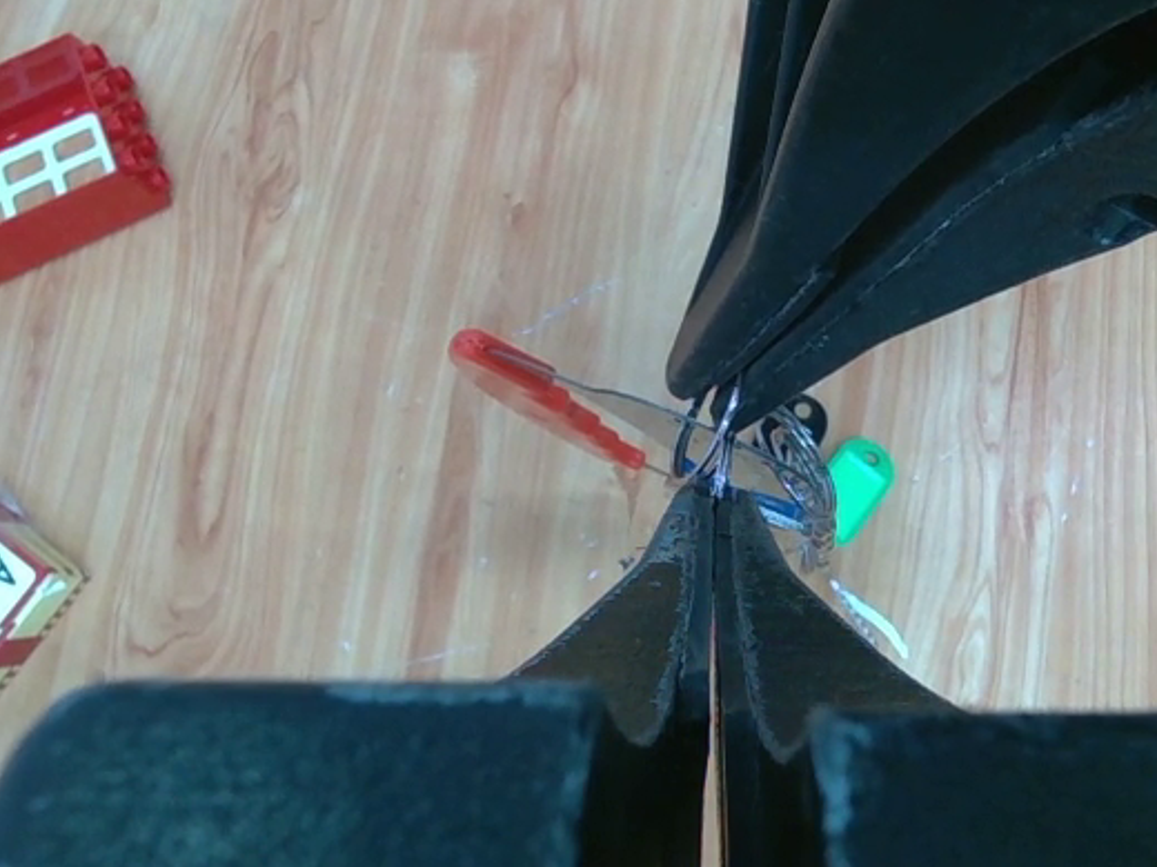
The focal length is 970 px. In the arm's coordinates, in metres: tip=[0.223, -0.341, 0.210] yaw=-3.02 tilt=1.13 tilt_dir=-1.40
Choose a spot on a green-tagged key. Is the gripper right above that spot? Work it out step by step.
Green-tagged key: at (862, 465)
Spot straight below the gripper: (768, 575)
Gap right in the picture: about 0.033 m
Gap up in the picture: about 0.037 m
Picture right, in the arm's axes = (cos(yaw), sin(yaw)) = (cos(-3.02), sin(-3.02)) = (-0.993, -0.121)
Picture up, in the arm's axes = (-sin(yaw), cos(yaw)) = (0.121, -0.993)
Move = gap right * picture right + gap up * picture up = 0.033 * (-0.993, -0.121) + 0.037 * (0.121, -0.993) = (-0.028, -0.041) m
Goal = tip + move = (0.223, -0.341) + (-0.028, -0.041) = (0.195, -0.382) m
Length of the move = sqrt((-0.028)^2 + (-0.041)^2) = 0.050 m
Lined up (within 0.02 m)? 0.050 >= 0.02, so no
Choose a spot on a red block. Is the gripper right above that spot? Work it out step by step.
Red block: at (3, 170)
Spot straight below the gripper: (768, 575)
Gap right in the picture: about -0.309 m
Gap up in the picture: about 0.157 m
Picture right, in the arm's axes = (cos(yaw), sin(yaw)) = (cos(-3.02), sin(-3.02)) = (-0.993, -0.121)
Picture up, in the arm's axes = (-sin(yaw), cos(yaw)) = (0.121, -0.993)
Move = gap right * picture right + gap up * picture up = -0.309 * (-0.993, -0.121) + 0.157 * (0.121, -0.993) = (0.326, -0.119) m
Goal = tip + move = (0.223, -0.341) + (0.326, -0.119) = (0.549, -0.460) m
Length of the move = sqrt(0.326^2 + (-0.119)^2) = 0.347 m
Lined up (within 0.02 m)? 0.347 >= 0.02, so no
